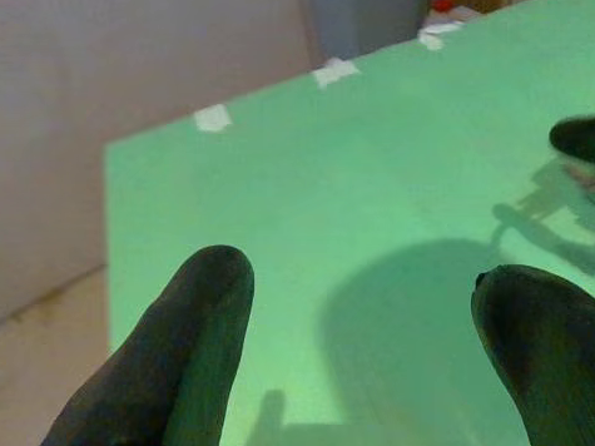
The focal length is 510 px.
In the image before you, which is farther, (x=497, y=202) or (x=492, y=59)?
(x=492, y=59)

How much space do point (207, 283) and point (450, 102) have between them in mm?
416

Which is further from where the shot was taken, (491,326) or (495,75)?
(495,75)

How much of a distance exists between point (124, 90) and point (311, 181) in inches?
22.42

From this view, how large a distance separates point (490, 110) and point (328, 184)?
0.523 feet

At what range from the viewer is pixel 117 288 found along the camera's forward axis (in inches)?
15.34

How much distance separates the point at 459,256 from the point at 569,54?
267mm

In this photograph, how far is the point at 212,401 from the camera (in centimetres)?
7.6

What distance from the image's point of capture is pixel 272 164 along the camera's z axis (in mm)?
446

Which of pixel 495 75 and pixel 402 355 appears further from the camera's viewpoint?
pixel 495 75

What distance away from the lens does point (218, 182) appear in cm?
44.6

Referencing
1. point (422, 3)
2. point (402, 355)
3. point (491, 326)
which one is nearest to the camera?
point (491, 326)

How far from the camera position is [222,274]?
9.1cm

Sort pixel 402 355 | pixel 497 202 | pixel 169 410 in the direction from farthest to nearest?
pixel 497 202
pixel 402 355
pixel 169 410

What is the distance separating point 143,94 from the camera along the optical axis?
0.89m

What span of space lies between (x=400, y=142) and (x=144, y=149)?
24.4 centimetres

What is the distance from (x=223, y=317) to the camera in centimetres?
8.3

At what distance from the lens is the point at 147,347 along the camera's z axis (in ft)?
0.22

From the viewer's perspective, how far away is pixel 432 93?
1.530 feet

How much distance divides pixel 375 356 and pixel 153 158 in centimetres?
29.1

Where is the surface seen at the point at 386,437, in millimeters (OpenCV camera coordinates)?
(50, 122, 277)

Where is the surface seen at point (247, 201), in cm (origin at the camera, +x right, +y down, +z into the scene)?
(-4.1, -1.8, 42.2)

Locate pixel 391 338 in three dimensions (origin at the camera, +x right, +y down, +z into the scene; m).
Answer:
(0.060, 0.074, 0.315)
